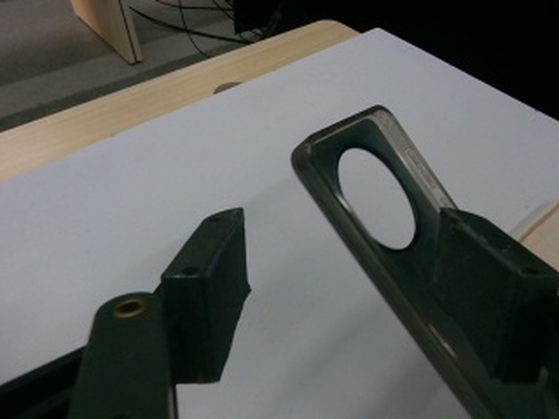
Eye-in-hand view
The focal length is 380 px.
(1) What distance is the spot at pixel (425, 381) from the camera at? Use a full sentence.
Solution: The spot at pixel (425, 381) lies at roughly 0.235 m from the camera.
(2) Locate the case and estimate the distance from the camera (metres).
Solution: (378, 217), 0.319 m
